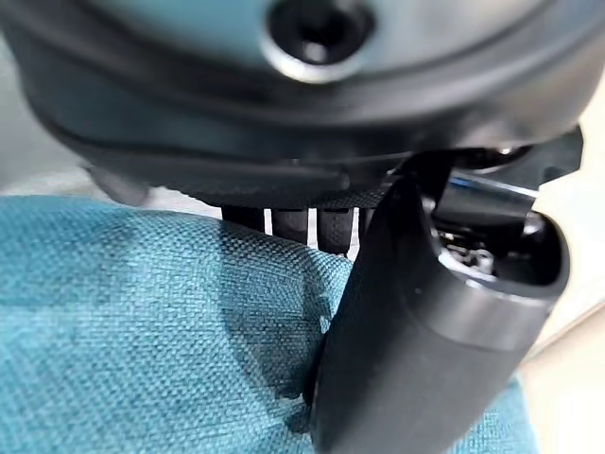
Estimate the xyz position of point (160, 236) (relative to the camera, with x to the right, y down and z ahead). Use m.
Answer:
(-0.043, 0.000, 0.079)

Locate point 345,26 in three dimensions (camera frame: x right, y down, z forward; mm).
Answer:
(5, -33, 45)

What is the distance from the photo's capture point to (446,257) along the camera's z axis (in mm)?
54

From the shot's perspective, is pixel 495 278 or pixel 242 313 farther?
pixel 242 313

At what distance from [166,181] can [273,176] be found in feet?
0.086

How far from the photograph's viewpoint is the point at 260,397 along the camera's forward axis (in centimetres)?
7.9

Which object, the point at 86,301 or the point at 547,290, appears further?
the point at 86,301

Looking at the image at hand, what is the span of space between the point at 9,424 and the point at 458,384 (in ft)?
0.335

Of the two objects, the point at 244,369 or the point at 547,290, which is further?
the point at 244,369

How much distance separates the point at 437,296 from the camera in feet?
0.181

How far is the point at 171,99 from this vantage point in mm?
50

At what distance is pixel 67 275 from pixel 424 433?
101mm

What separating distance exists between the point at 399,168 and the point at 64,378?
0.093 metres

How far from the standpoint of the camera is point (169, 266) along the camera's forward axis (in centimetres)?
7.7

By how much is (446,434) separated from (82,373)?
91mm

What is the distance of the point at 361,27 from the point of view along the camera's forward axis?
4.5 centimetres

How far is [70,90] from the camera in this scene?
1.99 inches

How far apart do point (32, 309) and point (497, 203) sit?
112 millimetres

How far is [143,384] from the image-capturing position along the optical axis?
7.2cm

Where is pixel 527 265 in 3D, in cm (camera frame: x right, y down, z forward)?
(4.5, 0.6, 6.1)

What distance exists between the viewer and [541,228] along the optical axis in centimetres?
6.1
